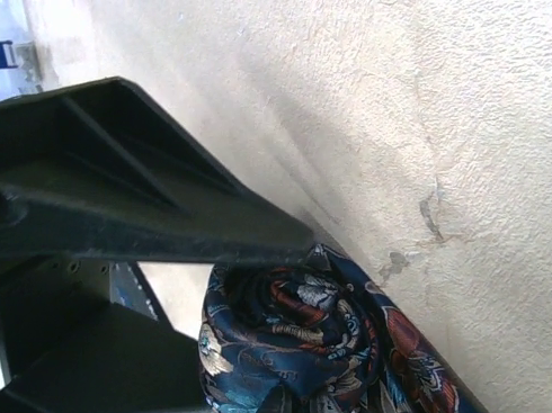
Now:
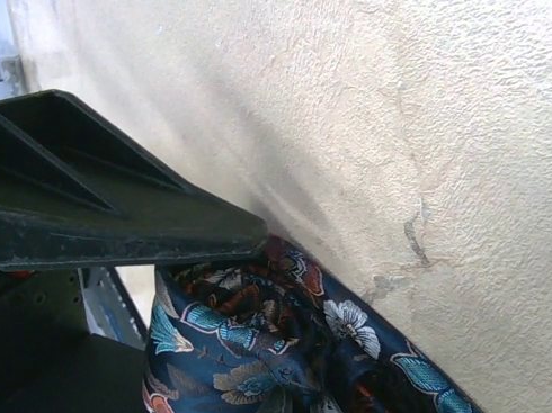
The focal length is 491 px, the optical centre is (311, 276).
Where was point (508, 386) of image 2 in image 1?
[515, 351]
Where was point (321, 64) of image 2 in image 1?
[342, 52]
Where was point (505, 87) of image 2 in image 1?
[515, 74]
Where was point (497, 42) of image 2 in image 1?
[509, 33]
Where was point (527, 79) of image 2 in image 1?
[536, 67]
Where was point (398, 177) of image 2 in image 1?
[414, 158]
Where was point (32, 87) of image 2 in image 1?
[46, 73]
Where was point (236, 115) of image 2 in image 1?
[256, 100]
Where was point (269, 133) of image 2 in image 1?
[290, 118]
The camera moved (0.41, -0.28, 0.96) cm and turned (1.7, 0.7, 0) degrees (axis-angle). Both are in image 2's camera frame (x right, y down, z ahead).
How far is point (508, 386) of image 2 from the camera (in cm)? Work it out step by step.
In image 1: (515, 351)
Lens distortion: small
With the camera's turn undone = (515, 351) rotated by (-1.7, -0.7, 0) degrees = (509, 366)
Shift in y = 366 − 386 = -20 px
Pixels from centre = 366 − 276 = 90 px
Depth = (focal length × move down − pixels from centre × move ahead) / shift = (491 × (-0.28) − 90 × 0.96) / (-20) = (-137.48 − 86.4) / (-20) = -223.88 / (-20) = 11.2 cm
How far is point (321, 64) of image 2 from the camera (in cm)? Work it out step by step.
In image 1: (342, 52)
Lens distortion: small
With the camera's turn undone = (342, 52) rotated by (-1.7, -0.7, 0) degrees = (336, 70)
Shift in x = 336 − 321 = 15 px
Pixels from centre = 336 − 311 = 25 px
Depth = (focal length × move right − pixels from centre × move ahead) / shift = (491 × 0.41 − 25 × 0.96) / 15 = (201.31 − 24) / 15 = 177.31 / 15 = 11.8 cm
